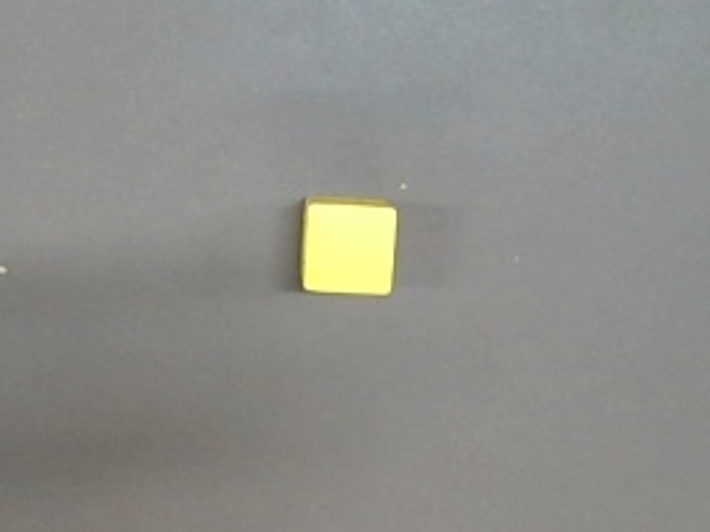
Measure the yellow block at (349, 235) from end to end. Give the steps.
True size ≈ 5.2 cm
Endpoints: (349, 200), (349, 293)
Size in pixels = 293 − 200 = 93 px
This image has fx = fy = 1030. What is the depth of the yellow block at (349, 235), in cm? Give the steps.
Depth = focal length × true size ÷ size in pixels = 1030 × 5.2 ÷ 93 = 57.6 cm
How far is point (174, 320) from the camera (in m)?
0.64
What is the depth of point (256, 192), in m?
0.62
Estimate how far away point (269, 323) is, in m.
0.64
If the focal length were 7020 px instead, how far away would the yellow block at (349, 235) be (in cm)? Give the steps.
Depth = focal length × true size ÷ size in pixels = 7020 × 5.2 ÷ 93 = 392.5 cm
